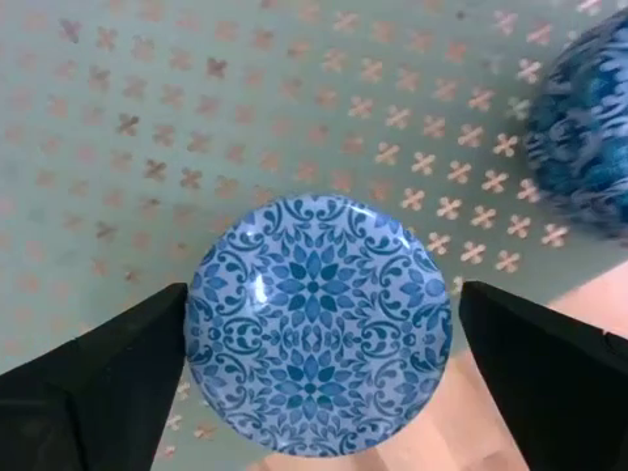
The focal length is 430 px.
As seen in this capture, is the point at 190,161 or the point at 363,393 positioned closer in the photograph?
the point at 363,393

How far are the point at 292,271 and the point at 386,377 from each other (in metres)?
0.029

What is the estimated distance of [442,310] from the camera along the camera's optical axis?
8.6 cm

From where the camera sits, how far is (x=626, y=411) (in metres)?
0.065

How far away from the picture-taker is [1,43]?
0.121m

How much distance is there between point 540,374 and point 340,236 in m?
0.046

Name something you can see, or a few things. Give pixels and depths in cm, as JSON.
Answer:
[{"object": "green board", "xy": [38, 144], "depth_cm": 12.4}, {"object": "blue candle stick holder", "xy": [318, 326], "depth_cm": 8.6}]

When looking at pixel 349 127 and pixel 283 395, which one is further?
pixel 349 127

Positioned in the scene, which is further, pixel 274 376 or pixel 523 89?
pixel 523 89

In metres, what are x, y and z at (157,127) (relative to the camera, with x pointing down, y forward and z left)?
(-0.032, 0.124, 0.046)

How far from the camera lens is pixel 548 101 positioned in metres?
0.104

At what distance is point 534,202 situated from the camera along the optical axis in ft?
0.423

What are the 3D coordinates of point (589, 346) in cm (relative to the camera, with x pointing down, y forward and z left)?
(1.9, 7.3, -4.7)

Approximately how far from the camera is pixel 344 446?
0.296 ft

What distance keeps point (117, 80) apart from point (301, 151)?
58 millimetres

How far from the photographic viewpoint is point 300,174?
0.125 m

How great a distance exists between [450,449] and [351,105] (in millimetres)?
272

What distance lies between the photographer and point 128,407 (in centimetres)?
7.2
